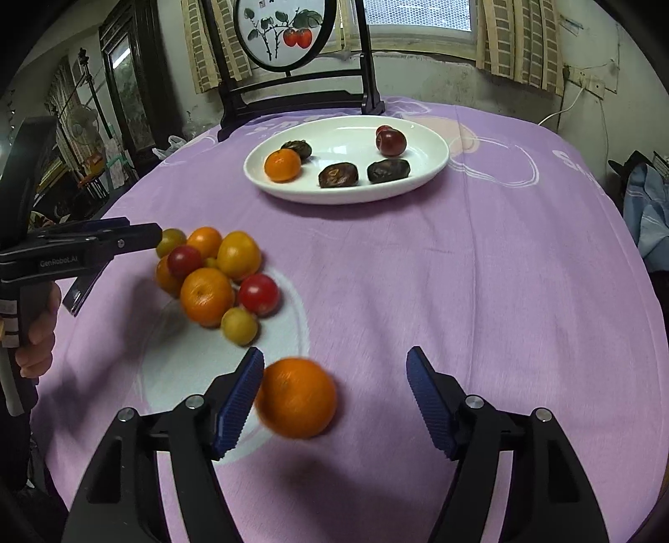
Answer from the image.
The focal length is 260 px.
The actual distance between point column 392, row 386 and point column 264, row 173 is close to twenty-eight centimetres.
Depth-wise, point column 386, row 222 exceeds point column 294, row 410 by twelve centimetres.
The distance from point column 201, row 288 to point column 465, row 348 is eighteen centimetres.
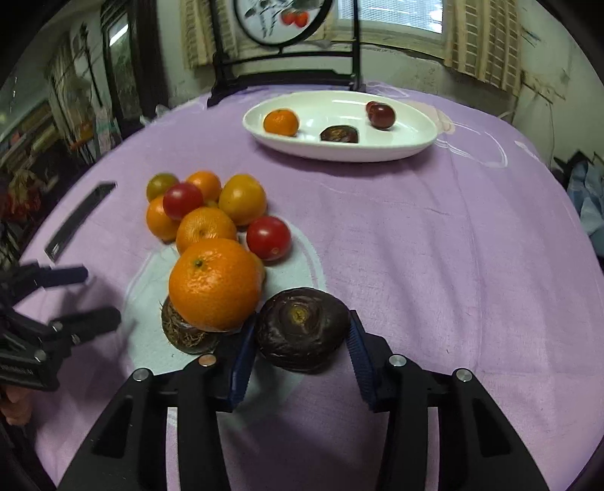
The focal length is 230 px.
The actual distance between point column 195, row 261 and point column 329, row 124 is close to twenty-nine centimetres.
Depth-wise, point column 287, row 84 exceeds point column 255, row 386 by thirty-two centimetres.
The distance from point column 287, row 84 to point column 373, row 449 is sixty centimetres.
